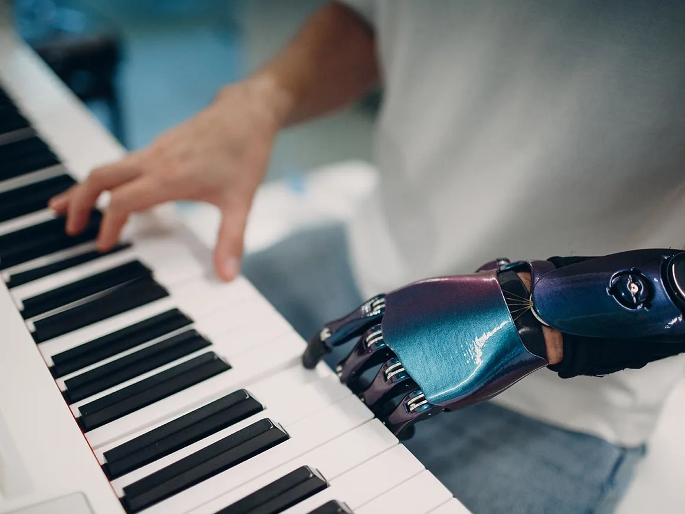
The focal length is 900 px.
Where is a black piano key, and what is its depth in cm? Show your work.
Location: (180, 433)
Opposite edges: (102, 467), (254, 399)
Apparent size = √((254 − 102)² + (467 − 399)²) = 167 px
True size ≈ 9.0 cm
Depth = focal length × true size ÷ apparent size = 900 × 9.0 ÷ 167 = 48.5 cm
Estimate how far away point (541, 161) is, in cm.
59.0
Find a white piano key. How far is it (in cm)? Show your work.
Location: (272, 411)
Opposite edges: (111, 483), (343, 389)
Apparent size = √((343 − 111)² + (483 − 389)²) = 250 px
True size ≈ 13.9 cm
Depth = focal length × true size ÷ apparent size = 900 × 13.9 ÷ 250 = 50.0 cm
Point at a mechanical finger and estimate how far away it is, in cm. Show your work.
Location: (343, 330)
Opposite edges: (302, 360), (384, 300)
Apparent size = √((384 − 302)² + (360 − 300)²) = 102 px
True size ≈ 5.5 cm
Depth = focal length × true size ÷ apparent size = 900 × 5.5 ÷ 102 = 48.5 cm
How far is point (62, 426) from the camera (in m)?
0.48
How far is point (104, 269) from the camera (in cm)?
59.8
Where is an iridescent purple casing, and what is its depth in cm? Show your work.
Location: (457, 338)
Opposite edges: (388, 294), (521, 377)
Apparent size = √((521 − 388)² + (377 − 294)²) = 157 px
True size ≈ 7.8 cm
Depth = focal length × true size ÷ apparent size = 900 × 7.8 ÷ 157 = 44.7 cm
